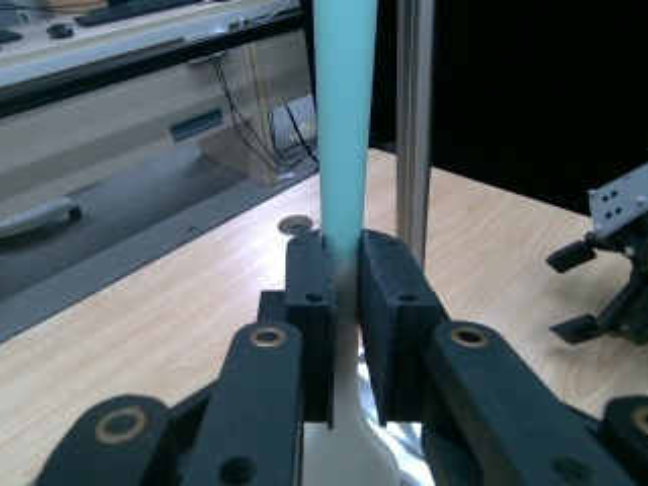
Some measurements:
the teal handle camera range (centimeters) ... 8.5
